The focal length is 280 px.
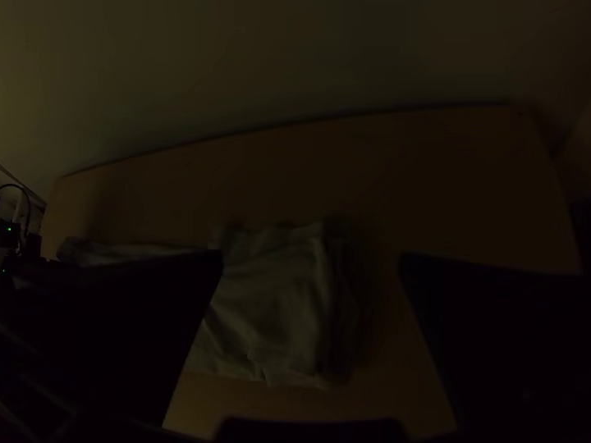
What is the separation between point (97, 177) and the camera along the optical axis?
0.565 meters

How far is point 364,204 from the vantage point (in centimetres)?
36.3

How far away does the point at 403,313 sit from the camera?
30.2cm

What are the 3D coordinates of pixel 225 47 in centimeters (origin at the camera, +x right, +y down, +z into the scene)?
(-10.2, -23.7, 32.9)

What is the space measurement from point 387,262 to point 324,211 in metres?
0.108

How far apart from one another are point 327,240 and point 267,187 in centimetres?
12.9

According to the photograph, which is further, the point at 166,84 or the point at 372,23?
the point at 166,84

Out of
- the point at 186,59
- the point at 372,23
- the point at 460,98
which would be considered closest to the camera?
the point at 372,23

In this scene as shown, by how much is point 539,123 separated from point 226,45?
64.2 cm

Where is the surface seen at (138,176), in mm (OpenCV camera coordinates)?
(-325, -83, 512)

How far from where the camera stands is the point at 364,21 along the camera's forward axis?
0.939 ft

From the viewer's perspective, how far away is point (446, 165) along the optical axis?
34.7 cm

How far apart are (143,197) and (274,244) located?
0.294 meters

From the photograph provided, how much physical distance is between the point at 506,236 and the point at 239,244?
362mm

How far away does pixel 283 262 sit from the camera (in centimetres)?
35.8

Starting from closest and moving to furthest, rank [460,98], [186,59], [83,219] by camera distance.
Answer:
[186,59] → [460,98] → [83,219]

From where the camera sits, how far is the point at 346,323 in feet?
1.022

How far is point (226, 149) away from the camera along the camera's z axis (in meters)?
0.465

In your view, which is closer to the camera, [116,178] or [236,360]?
[236,360]

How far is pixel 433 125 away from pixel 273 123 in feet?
0.895

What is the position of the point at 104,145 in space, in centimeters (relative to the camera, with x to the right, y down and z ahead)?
(-44.8, -16.0, 53.0)

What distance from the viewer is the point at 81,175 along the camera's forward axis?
59.5 centimetres

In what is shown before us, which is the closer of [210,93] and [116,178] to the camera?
[210,93]
